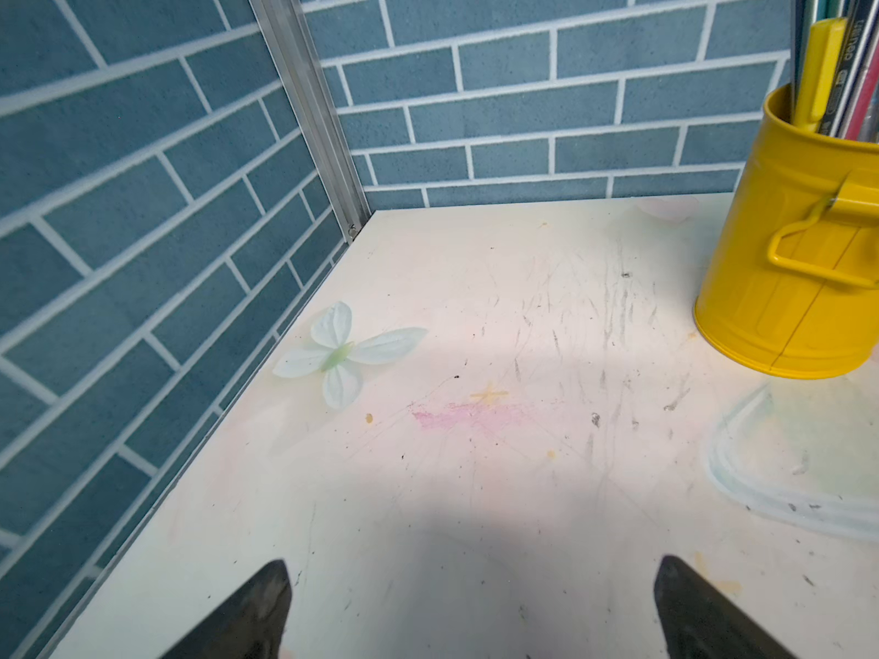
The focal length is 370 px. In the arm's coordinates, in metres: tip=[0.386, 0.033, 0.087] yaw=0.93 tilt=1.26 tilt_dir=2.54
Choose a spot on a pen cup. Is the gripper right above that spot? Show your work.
Pen cup: pixel (847, 221)
Going straight down, the gripper lands at: (496, 633)
Offset right in the picture ≈ 0.158 m
Offset up in the picture ≈ 0.109 m
Picture right, in the arm's axes = (cos(yaw), sin(yaw)) = (cos(0.93), sin(0.93)) = (0.598, 0.802)
Picture up, in the arm's axes = (-sin(yaw), cos(yaw)) = (-0.802, 0.598)
Move = offset right * picture right + offset up * picture up = 0.158 * (0.598, 0.802) + 0.109 * (-0.802, 0.598) = (0.007, 0.192) m
Goal = tip + move = (0.386, 0.033) + (0.007, 0.192) = (0.393, 0.225) m
Distance to move = sqrt(0.007^2 + 0.192^2) = 0.192 m
Lined up (within 0.02 m)? 0.192 >= 0.02, so no
